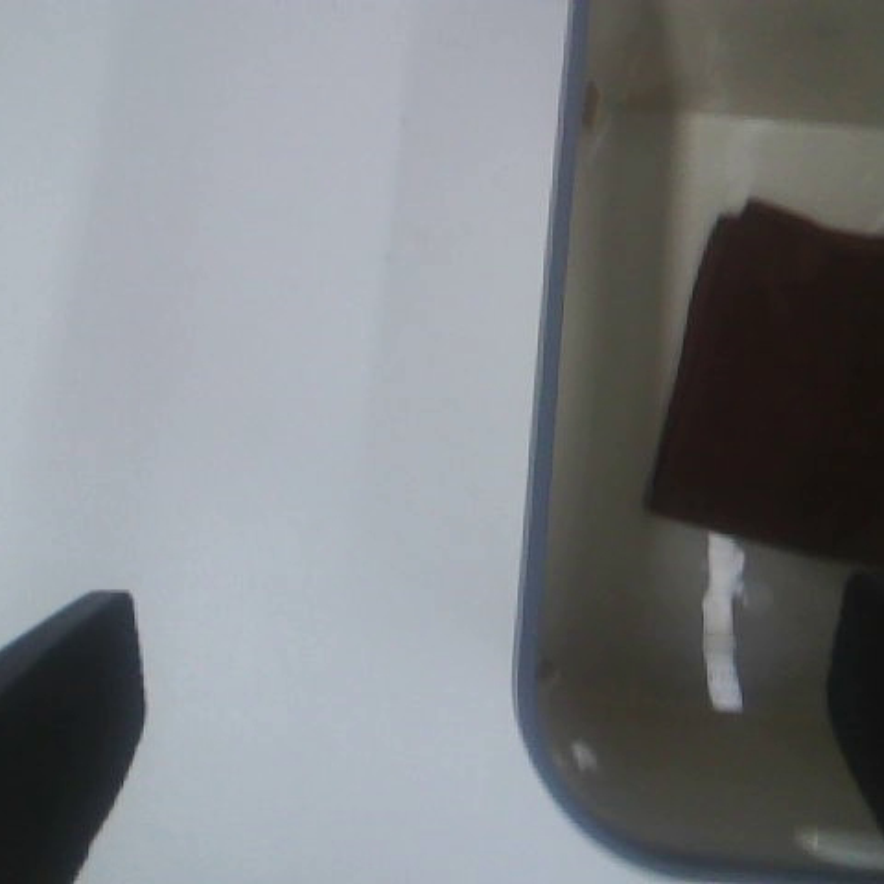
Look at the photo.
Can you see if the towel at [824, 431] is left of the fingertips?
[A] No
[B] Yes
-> [A] No
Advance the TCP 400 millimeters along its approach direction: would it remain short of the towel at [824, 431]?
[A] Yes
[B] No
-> [B] No
